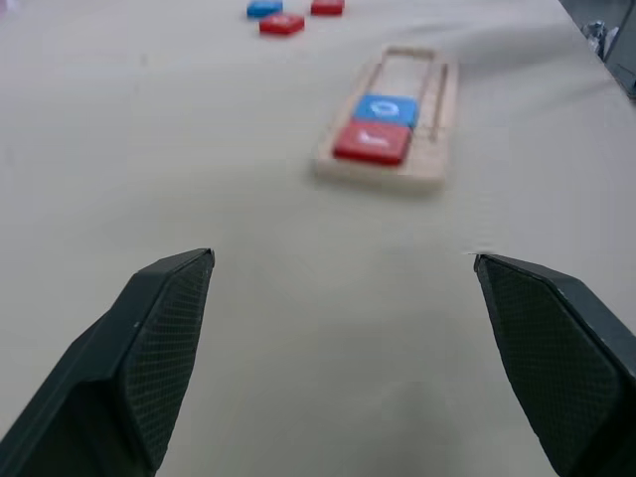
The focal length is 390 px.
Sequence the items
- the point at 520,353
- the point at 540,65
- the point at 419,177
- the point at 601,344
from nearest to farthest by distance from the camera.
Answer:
the point at 601,344, the point at 520,353, the point at 419,177, the point at 540,65

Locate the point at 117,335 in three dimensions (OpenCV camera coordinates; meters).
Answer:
(-0.031, 0.015, 0.061)

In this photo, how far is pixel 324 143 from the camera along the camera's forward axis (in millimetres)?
195

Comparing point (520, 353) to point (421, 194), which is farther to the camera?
point (421, 194)

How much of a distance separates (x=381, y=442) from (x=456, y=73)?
0.792 ft

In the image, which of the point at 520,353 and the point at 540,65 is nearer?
the point at 520,353

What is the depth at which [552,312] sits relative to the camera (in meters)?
0.070

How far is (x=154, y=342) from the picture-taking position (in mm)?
67

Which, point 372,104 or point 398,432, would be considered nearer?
point 398,432

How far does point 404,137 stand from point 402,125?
10 mm

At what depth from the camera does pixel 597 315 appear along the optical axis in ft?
0.214

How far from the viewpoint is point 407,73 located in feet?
0.819

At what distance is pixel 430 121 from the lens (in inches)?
8.13

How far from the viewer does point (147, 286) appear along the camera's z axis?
0.071 m

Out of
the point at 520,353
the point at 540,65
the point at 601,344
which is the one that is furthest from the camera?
the point at 540,65

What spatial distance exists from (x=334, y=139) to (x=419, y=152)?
0.042 meters

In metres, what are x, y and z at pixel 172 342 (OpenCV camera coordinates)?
(-0.028, 0.019, 0.074)

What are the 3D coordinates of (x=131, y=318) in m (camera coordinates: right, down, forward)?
(-0.030, 0.013, 0.064)

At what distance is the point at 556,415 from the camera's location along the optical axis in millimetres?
70

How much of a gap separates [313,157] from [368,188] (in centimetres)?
3.5

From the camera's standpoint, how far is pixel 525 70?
10.57 inches

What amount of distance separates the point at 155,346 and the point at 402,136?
0.497 ft
